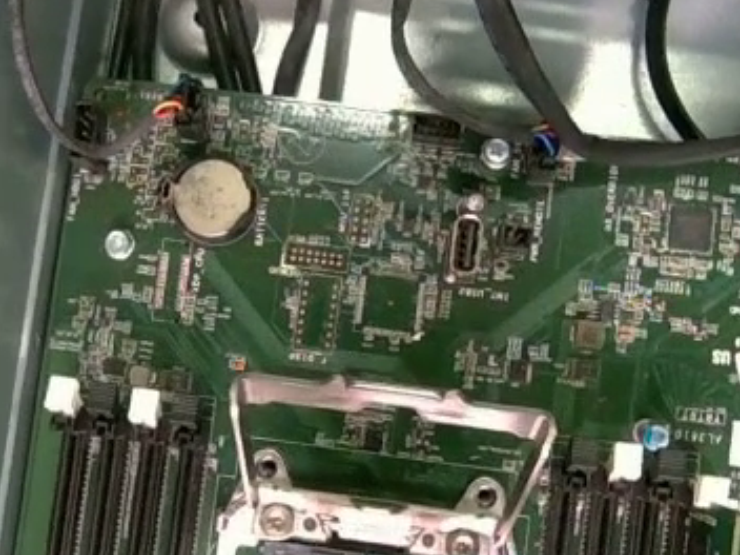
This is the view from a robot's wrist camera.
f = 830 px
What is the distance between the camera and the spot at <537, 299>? ~0.215 m
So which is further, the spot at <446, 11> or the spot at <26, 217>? The spot at <446, 11>
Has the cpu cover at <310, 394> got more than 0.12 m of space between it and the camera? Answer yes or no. Yes
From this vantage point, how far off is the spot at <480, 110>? ~0.235 m
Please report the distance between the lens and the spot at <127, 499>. ~0.207 m
